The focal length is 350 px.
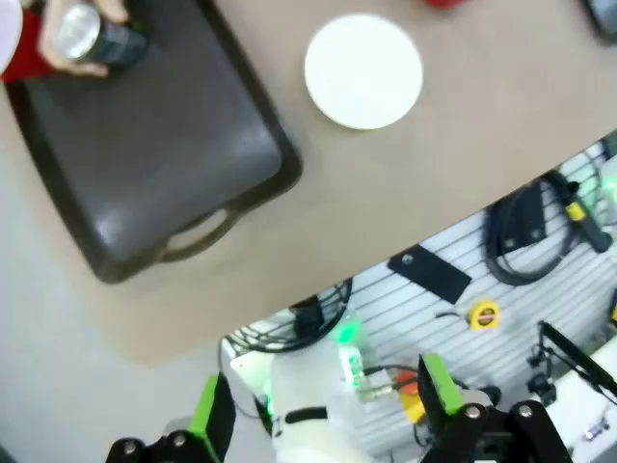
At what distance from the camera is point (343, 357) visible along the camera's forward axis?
563mm

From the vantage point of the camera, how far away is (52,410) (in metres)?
1.11

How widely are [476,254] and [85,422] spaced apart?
1.58 m

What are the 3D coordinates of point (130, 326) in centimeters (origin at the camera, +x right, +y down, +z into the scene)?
(-24.1, 12.2, 42.3)

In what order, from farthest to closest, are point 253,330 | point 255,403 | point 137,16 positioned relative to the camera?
point 255,403 → point 253,330 → point 137,16

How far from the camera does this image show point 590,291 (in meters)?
0.60

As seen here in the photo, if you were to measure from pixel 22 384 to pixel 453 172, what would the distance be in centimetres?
167.7

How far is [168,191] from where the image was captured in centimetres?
37.1

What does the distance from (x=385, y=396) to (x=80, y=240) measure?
54.2 centimetres

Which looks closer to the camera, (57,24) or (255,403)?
(57,24)

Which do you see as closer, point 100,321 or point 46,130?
point 46,130

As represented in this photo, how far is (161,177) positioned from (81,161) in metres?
0.11

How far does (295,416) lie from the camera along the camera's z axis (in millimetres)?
426

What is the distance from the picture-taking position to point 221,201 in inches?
14.82

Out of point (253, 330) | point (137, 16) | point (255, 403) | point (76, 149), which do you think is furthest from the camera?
point (255, 403)

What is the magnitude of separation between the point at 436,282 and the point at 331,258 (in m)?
0.25

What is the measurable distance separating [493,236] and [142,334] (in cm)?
57.0

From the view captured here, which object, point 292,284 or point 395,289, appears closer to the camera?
point 292,284

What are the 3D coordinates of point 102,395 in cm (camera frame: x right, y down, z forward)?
(-76.3, 59.0, 104.7)

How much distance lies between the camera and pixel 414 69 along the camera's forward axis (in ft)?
0.98

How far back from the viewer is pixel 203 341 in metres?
0.43

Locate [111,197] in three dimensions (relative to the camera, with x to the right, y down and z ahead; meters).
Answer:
(-0.235, -0.047, 0.370)

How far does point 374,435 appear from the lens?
675mm
